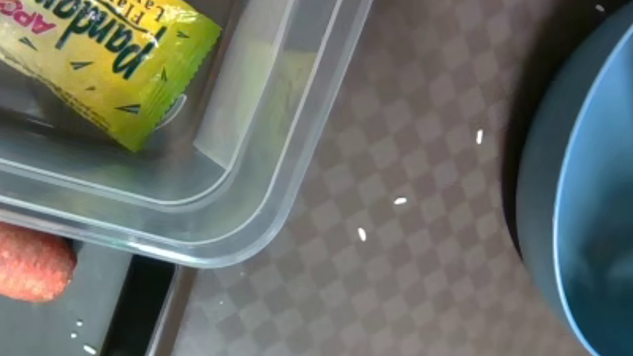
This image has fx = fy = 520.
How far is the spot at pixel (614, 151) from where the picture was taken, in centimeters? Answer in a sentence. The camera is separated from the spot at pixel (614, 151) by 29.2 centimeters.
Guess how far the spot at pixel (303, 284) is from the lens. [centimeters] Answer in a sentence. The camera sees the spot at pixel (303, 284) at a depth of 23.7 centimeters.
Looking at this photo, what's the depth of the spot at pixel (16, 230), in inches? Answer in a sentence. From where the picture was taken, the spot at pixel (16, 230) is about 6.5 inches away.
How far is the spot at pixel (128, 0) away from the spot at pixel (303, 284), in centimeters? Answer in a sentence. Between the spot at pixel (128, 0) and the spot at pixel (303, 284), the distance is 13.9 centimeters.
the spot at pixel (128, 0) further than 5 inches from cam Yes.
